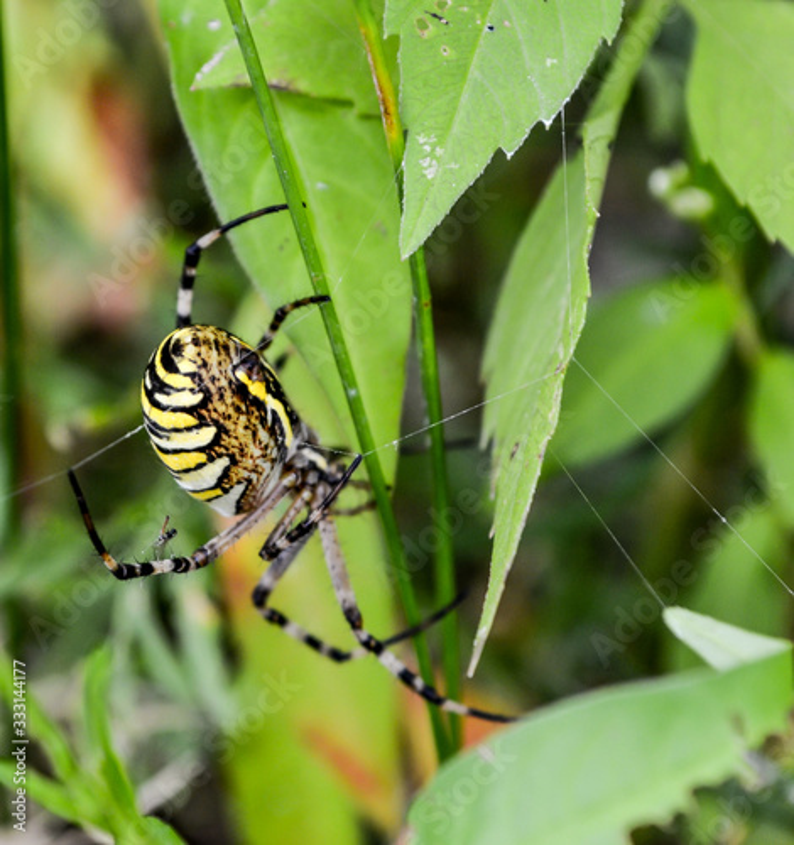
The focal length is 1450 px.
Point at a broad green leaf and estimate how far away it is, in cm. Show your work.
Location: (531, 359)
Opposite edges: (475, 663), (576, 156)
Size in the image = √((576 - 475)² + (663 - 156)²) = 517 px
Physical size ≈ 3.3 cm
Depth = focal length · physical size / size in the image = 1450 · 3.3 / 517 = 9.3 cm
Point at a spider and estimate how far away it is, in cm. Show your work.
Location: (250, 468)
Opposite edges: (184, 256), (453, 712)
Size in the image = √((453 - 184)² + (712 - 256)²) = 529 px
Physical size ≈ 3.9 cm
Depth = focal length · physical size / size in the image = 1450 · 3.9 / 529 = 10.7 cm
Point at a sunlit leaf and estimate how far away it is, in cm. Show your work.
Location: (641, 365)
Opposite edges: (556, 455), (717, 286)
Size in the image = √((717 - 556)² + (455 - 286)²) = 233 px
Physical size ≈ 2.0 cm
Depth = focal length · physical size / size in the image = 1450 · 2.0 / 233 = 12.4 cm
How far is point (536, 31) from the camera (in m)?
0.085
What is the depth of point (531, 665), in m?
0.146
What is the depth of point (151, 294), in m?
0.165
